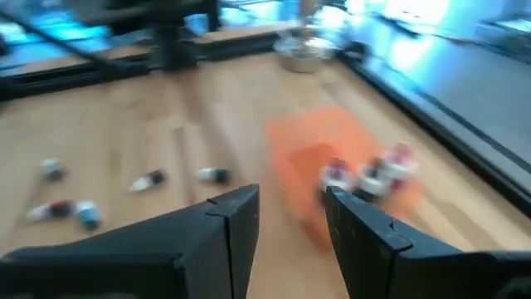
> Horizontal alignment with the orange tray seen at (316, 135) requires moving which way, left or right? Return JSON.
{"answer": "right"}
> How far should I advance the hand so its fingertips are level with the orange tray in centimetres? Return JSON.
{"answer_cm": 34.6}
